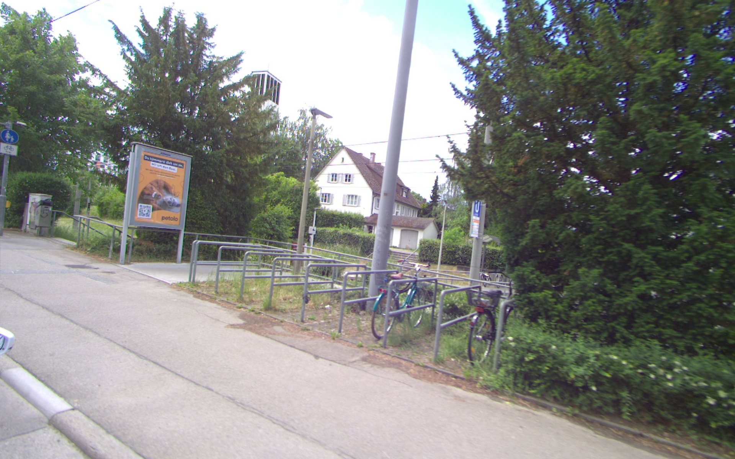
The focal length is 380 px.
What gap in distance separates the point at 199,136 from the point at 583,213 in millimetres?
10098

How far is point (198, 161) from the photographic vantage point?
35.4ft

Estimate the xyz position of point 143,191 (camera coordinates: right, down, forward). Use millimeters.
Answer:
(-5691, -1180, 9518)

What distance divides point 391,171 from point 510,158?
2408 millimetres

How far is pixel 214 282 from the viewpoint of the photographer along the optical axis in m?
8.25

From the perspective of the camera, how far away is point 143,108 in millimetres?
10547

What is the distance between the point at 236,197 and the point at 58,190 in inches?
303

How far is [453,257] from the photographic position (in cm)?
2613

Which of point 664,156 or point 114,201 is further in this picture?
point 114,201

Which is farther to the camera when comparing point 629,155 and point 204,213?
point 204,213

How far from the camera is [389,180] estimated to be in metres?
7.02

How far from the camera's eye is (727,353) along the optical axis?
3.62 m

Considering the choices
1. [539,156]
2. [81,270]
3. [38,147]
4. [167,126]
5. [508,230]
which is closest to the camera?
[539,156]

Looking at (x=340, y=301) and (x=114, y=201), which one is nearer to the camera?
(x=340, y=301)

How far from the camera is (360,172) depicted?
161ft

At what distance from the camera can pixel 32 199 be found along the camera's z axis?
1346 centimetres

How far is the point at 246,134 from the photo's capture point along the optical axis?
11.7 metres

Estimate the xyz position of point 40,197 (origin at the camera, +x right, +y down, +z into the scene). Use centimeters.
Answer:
(-1134, -141, 1304)

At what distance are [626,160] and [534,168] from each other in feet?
4.12

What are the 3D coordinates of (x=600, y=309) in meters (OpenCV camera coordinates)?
(2.46, 0.72, 4.02)

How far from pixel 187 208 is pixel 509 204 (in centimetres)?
932

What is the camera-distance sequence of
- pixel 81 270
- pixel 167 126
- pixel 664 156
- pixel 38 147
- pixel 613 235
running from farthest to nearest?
pixel 38 147 → pixel 167 126 → pixel 81 270 → pixel 613 235 → pixel 664 156

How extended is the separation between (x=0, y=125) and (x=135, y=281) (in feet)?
37.6
